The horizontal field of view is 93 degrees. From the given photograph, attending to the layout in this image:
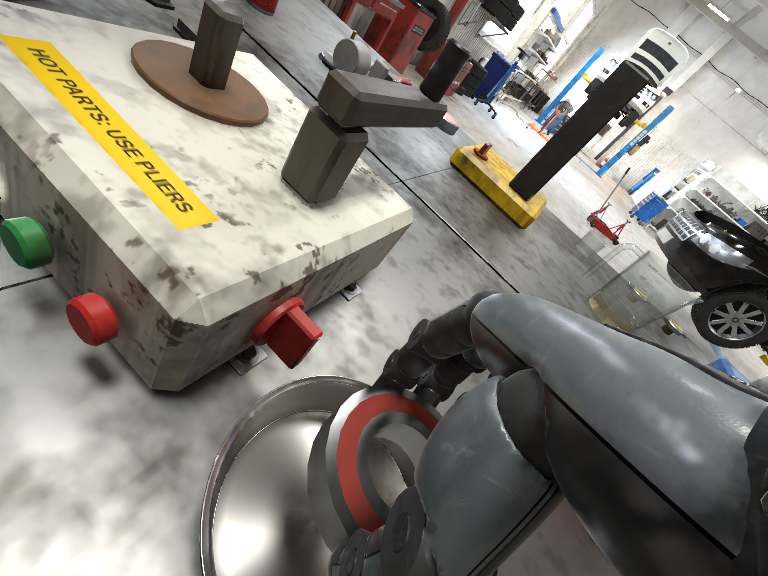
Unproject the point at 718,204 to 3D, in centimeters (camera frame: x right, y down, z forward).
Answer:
(901.4, -225.0, 977.1)

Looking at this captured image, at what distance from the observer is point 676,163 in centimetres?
1369.6

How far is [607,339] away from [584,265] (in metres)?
0.99

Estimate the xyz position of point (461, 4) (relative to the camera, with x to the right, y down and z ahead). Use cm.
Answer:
(128.4, -469.8, 600.9)

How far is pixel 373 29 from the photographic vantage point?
15.346 feet

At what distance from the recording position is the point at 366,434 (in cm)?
16.2

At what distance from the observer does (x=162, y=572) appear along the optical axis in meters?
0.17

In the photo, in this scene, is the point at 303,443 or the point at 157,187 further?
the point at 303,443

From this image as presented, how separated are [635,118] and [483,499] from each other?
14.91 metres

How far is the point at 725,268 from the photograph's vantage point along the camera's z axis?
3.66 metres

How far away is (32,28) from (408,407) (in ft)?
1.05

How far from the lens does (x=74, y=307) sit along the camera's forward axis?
0.562 feet

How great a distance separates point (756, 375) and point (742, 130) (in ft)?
46.44

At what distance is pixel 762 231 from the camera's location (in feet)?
31.25

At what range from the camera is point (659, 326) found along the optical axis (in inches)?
38.11

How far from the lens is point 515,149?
23.344 feet

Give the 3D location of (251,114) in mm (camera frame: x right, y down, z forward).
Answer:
(-107, -140, 292)

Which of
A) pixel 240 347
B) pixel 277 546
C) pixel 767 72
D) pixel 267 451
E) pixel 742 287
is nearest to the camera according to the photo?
pixel 277 546

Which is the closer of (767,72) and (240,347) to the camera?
(240,347)

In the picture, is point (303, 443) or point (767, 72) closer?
point (303, 443)

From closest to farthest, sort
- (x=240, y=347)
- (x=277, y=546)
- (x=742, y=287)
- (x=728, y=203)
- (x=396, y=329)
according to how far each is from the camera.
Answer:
(x=277, y=546) → (x=240, y=347) → (x=396, y=329) → (x=742, y=287) → (x=728, y=203)

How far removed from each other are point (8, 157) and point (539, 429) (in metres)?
0.27

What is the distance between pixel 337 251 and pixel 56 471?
0.19m
